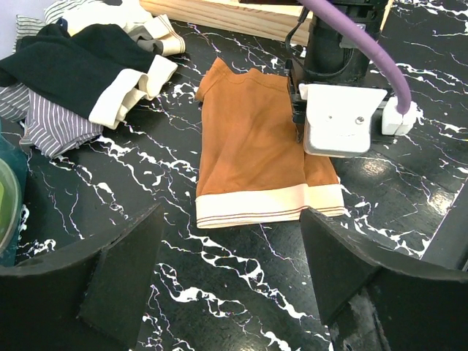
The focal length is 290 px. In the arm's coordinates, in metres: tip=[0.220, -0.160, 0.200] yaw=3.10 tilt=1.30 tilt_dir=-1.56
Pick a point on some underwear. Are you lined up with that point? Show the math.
Underwear: at (259, 177)
Where the gripper would land if lowered straight down: (263, 265)
Offset right in the image ≈ 0.000 m
Offset up in the image ≈ 0.099 m
Image right, in the arm's axes = (cos(yaw), sin(yaw)) = (cos(3.10), sin(3.10)) = (-0.999, 0.042)
Image up, in the arm's axes = (-sin(yaw), cos(yaw)) = (-0.042, -0.999)
Move = offset right * image right + offset up * image up = 0.000 * (-0.999, 0.042) + 0.099 * (-0.042, -0.999) = (-0.004, -0.099) m
New position = tip + move = (0.220, -0.160) + (-0.004, -0.099) = (0.216, -0.259) m
Distance to move = sqrt((-0.004)^2 + (-0.099)^2) = 0.099 m
Lined up (within 0.02 m)? 0.099 >= 0.02, so no
